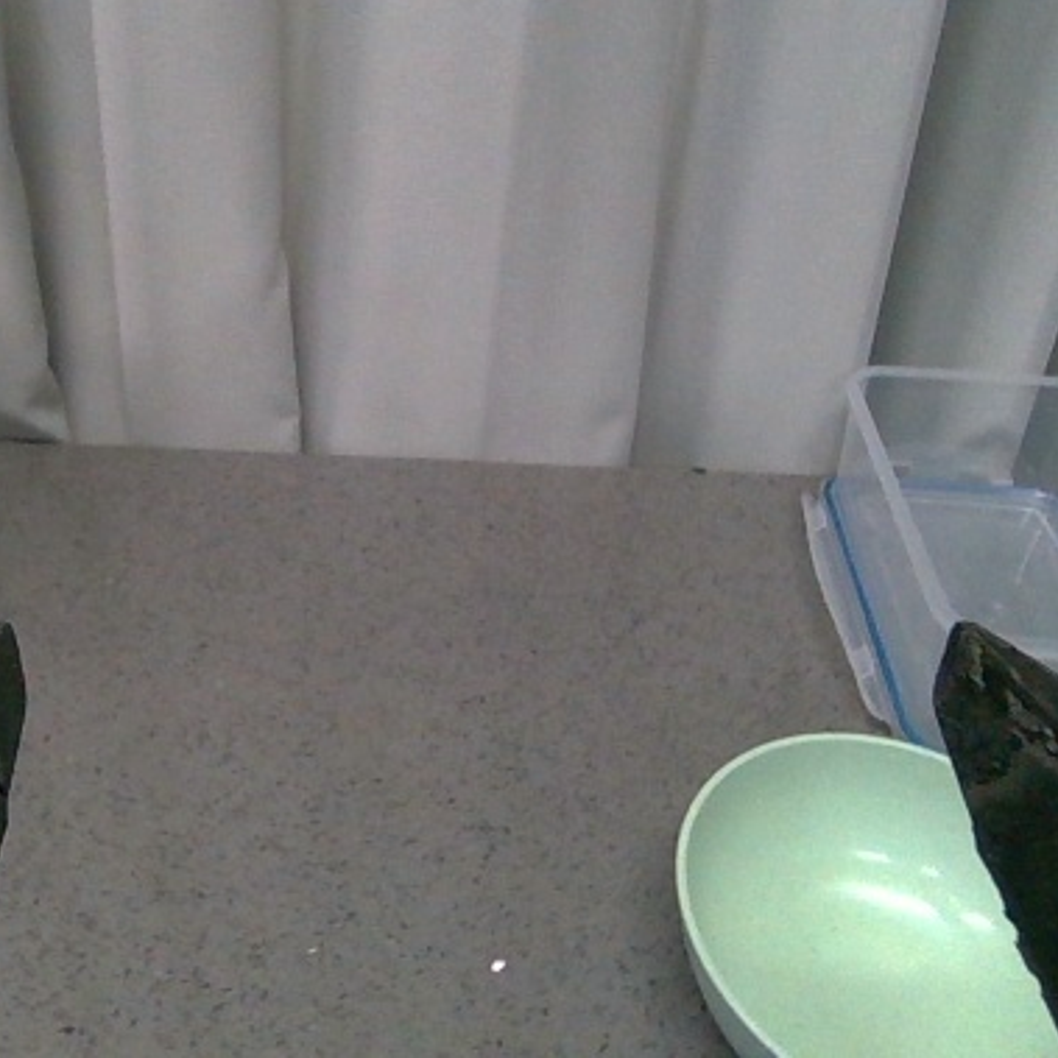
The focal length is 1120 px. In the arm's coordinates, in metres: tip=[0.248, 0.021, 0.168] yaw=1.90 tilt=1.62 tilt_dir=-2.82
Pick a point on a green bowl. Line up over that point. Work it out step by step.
Green bowl: pixel (855, 905)
Going straight down, the gripper lands: below the image
Gap right in the image ≈ 0.157 m
Gap up in the image ≈ 0.184 m
Image right, in the arm's axes = (cos(yaw), sin(yaw)) = (cos(1.90), sin(1.90)) = (-0.323, 0.946)
Image up, in the arm's axes = (-sin(yaw), cos(yaw)) = (-0.946, -0.323)
Move = gap right × image right + gap up × image up = 0.157 × (-0.323, 0.946) + 0.184 × (-0.946, -0.323) = (-0.225, 0.089) m
Goal = tip + move = (0.248, 0.021) + (-0.225, 0.089) = (0.023, 0.110) m
Distance to move = √((-0.225)² + 0.089²) = 0.242 m
Lined up before moving (within 0.02 m)? 0.242 ≥ 0.02, so no
